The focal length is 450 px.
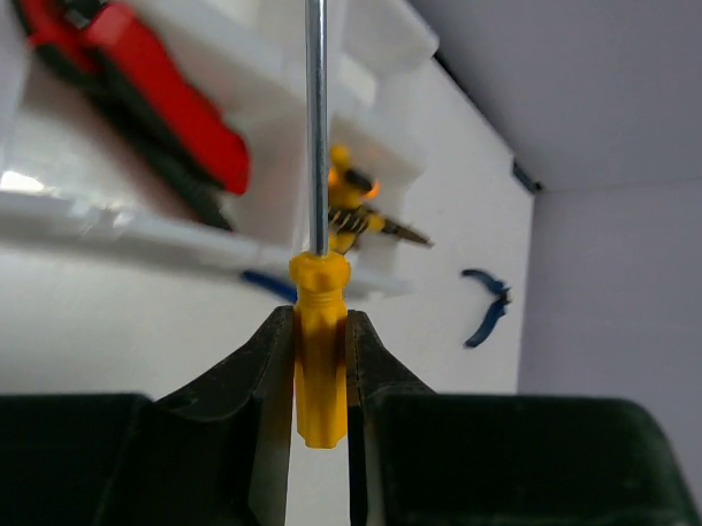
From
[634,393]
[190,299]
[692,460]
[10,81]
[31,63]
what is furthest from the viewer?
[634,393]

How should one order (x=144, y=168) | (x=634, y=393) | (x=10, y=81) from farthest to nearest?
(x=634, y=393)
(x=144, y=168)
(x=10, y=81)

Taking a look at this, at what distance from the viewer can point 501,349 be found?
73.4 centimetres

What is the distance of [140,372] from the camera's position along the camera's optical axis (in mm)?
290

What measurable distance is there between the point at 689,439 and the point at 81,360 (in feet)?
2.68

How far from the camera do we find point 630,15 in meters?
0.48

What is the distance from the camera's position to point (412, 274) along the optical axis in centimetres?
53.7

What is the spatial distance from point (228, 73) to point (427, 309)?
1.239 feet

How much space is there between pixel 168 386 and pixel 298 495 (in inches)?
6.74

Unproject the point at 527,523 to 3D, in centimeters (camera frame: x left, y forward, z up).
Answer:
(-1.1, 2.8, -1.7)

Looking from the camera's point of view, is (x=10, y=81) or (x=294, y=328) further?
(x=10, y=81)

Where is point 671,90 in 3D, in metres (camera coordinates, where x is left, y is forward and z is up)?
(-0.403, 0.577, 0.217)

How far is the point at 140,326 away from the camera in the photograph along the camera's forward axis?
290 mm

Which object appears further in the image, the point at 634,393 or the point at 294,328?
the point at 634,393

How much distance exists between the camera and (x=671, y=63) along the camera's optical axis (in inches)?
20.99

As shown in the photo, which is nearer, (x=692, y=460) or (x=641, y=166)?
(x=692, y=460)

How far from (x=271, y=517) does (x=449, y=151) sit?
1.896 feet

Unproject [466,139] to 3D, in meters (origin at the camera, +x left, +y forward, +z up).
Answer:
(-0.164, 0.646, 0.174)

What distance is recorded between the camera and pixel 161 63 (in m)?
0.23

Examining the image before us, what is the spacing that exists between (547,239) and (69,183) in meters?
0.83

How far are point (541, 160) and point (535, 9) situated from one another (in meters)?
0.35

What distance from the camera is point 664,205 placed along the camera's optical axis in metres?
0.78

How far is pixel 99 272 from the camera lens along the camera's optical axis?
271mm
